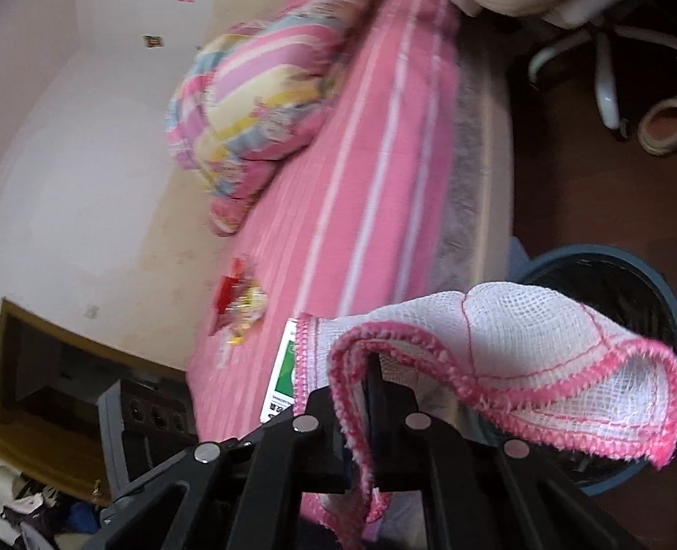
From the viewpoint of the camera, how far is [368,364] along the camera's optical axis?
4.07 inches

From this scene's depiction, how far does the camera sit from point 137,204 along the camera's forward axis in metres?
1.779

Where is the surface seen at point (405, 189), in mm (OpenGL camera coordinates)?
(91, 119, -418)

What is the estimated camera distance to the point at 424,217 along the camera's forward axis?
0.418 metres

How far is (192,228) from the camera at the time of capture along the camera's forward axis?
1961 millimetres

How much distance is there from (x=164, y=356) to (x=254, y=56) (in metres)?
1.854

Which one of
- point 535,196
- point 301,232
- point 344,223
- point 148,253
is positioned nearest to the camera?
point 344,223

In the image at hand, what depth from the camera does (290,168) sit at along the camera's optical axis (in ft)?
2.592

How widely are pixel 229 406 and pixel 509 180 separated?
2.260 feet

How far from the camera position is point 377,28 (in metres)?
0.599

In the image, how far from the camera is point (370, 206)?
422 millimetres

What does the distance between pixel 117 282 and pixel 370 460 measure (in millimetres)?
2177

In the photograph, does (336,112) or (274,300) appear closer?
(274,300)

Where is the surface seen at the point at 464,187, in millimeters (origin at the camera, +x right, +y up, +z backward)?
(205, 147, -476)

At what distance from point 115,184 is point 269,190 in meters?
1.568

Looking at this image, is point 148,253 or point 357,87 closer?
point 357,87

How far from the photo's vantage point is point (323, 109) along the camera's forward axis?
626mm

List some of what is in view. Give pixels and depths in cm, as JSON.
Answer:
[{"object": "folded quilt", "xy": [258, 103], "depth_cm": 60.0}, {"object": "pink striped bed", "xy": [384, 164], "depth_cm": 43.6}]
